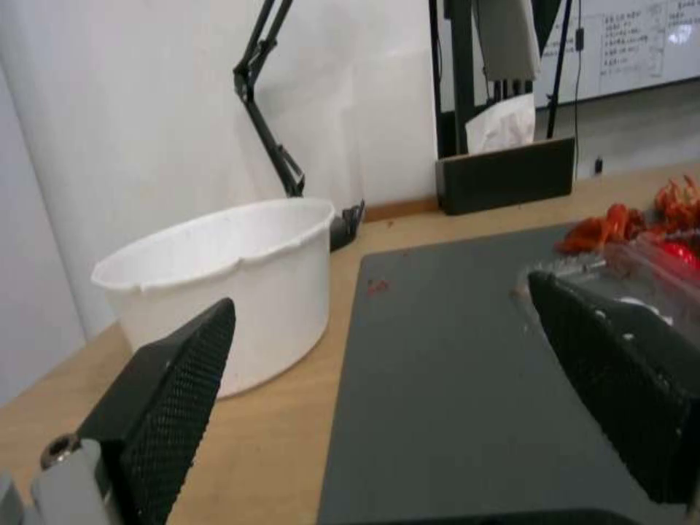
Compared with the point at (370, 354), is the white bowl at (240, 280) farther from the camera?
no
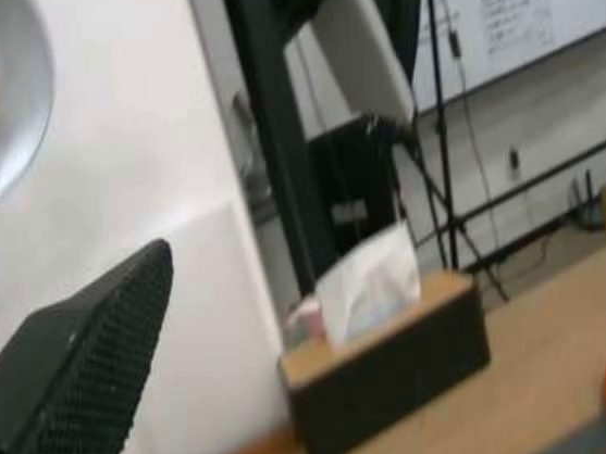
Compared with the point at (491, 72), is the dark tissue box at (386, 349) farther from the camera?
no
